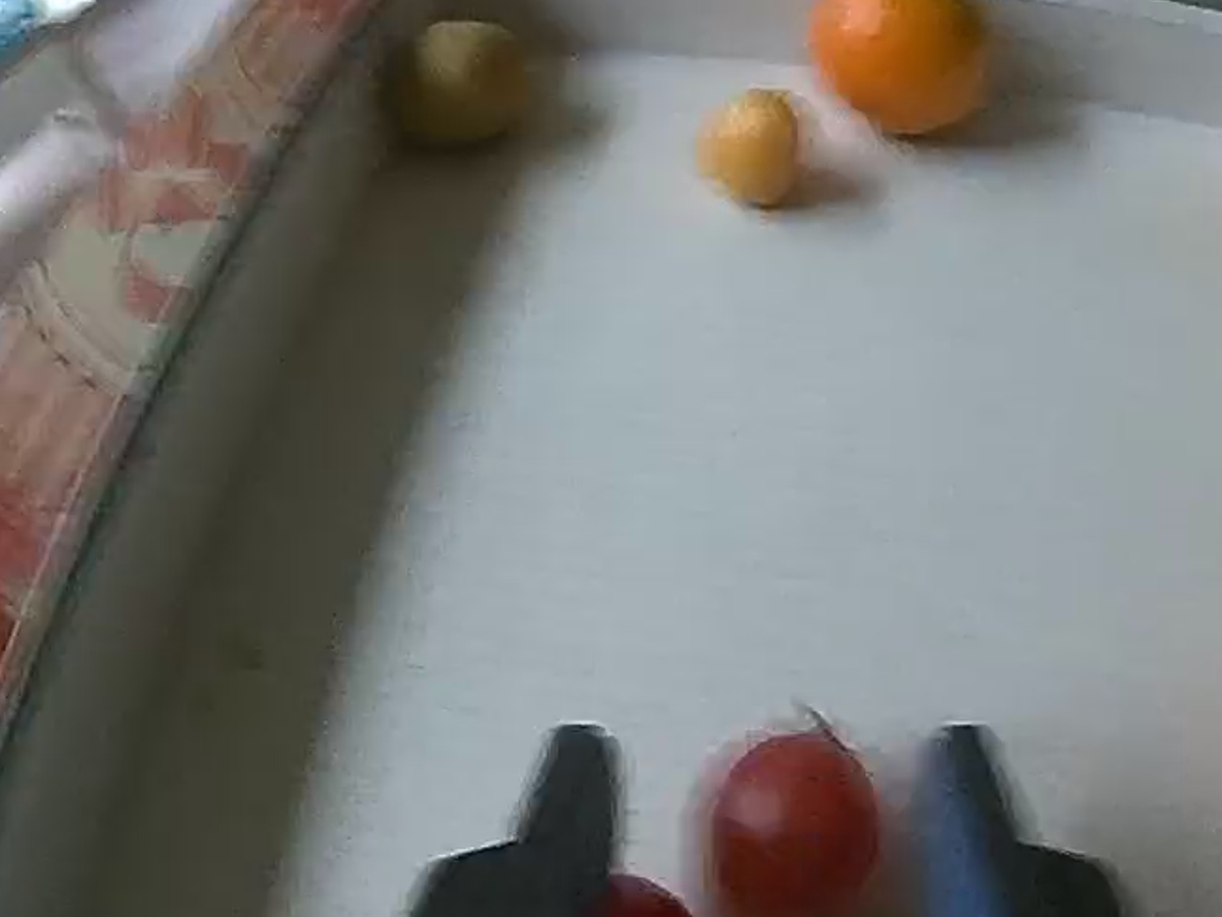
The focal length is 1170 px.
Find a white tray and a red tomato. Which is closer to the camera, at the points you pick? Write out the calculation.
White tray: pixel (951, 419), depth ≈ 18.7 cm
Red tomato: pixel (794, 829), depth ≈ 12.6 cm
Compare the depths: 12.6 < 18.7
Closer: red tomato
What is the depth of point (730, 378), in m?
0.190
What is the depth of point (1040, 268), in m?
0.208
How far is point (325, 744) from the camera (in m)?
0.150
